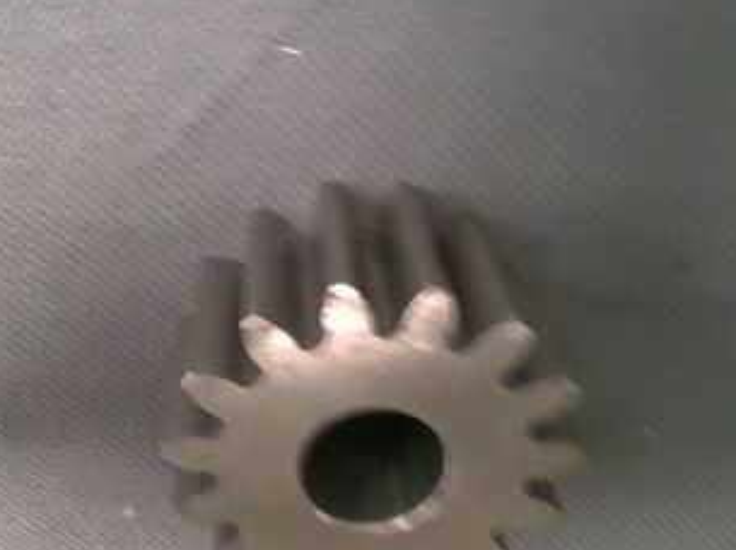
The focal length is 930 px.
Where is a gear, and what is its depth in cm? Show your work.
Location: (346, 483)
Edges: (180, 508), (517, 310)
Span in pixels = sqrt((517 - 180)^2 + (508 - 310)^2) = 391 px
True span ≈ 4.0 cm
Distance from the camera = focal length * true span / span in pixels = 930 * 4.0 / 391 = 9.5 cm
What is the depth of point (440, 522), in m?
0.098
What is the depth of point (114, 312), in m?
0.114
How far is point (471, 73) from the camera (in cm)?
10.0
